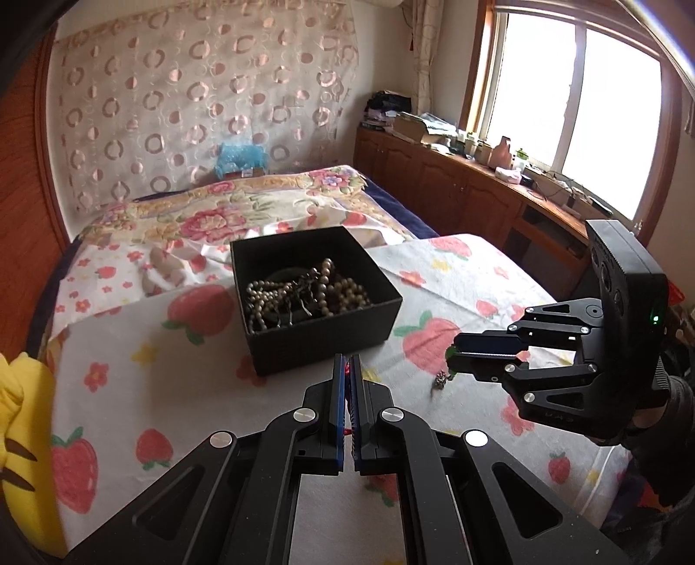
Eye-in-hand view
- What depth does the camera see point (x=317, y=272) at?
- 254 millimeters.
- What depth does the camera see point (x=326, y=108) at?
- 1703 millimeters.
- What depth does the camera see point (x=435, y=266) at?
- 366 millimeters.
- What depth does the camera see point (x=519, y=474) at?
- 49 millimeters.
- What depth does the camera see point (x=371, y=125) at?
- 1890 millimeters.
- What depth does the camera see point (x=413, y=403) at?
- 209 millimeters.
